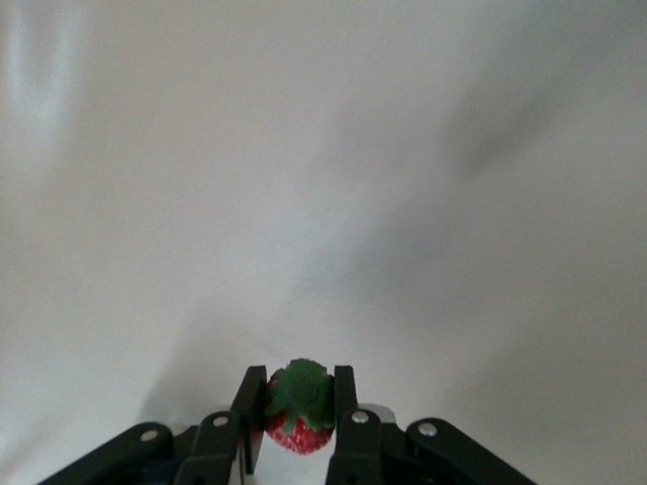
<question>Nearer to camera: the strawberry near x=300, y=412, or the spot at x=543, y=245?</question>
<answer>the strawberry near x=300, y=412</answer>
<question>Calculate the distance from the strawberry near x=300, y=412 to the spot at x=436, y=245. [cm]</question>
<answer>17.3 cm</answer>
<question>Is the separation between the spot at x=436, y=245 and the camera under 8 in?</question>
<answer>no</answer>
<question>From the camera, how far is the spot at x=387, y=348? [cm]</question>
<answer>33.9 cm</answer>
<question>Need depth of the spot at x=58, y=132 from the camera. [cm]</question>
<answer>34.0 cm</answer>
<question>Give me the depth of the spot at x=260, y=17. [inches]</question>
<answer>9.6 in</answer>
